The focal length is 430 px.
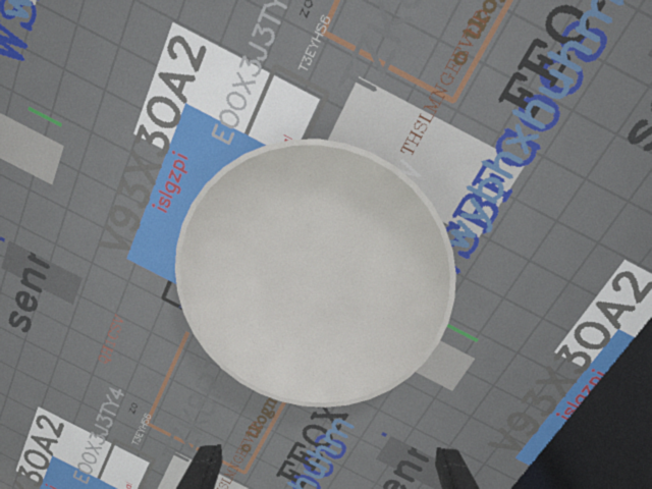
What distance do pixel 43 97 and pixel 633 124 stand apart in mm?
335

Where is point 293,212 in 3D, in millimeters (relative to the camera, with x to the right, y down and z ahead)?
(-19, -19, 258)

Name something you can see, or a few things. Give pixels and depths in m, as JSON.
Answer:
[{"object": "bowl", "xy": [315, 273], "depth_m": 0.267}]

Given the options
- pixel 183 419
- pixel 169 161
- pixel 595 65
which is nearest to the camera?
pixel 595 65

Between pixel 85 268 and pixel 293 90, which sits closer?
pixel 293 90

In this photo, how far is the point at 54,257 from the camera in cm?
28.9

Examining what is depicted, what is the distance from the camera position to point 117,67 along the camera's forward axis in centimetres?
25.2

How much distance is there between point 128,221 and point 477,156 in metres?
0.21

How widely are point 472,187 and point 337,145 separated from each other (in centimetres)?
8.3

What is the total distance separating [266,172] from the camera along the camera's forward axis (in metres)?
0.24

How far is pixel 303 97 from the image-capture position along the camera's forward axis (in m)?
0.24

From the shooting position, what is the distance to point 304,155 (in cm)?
23.2

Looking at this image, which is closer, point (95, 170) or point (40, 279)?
point (95, 170)

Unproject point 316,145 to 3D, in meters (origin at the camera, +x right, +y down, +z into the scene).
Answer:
(-0.005, -0.051, 0.222)

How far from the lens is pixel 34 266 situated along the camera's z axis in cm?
29.3

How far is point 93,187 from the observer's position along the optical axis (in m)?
0.27

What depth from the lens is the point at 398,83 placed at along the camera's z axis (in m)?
0.24

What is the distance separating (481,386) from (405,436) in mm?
62
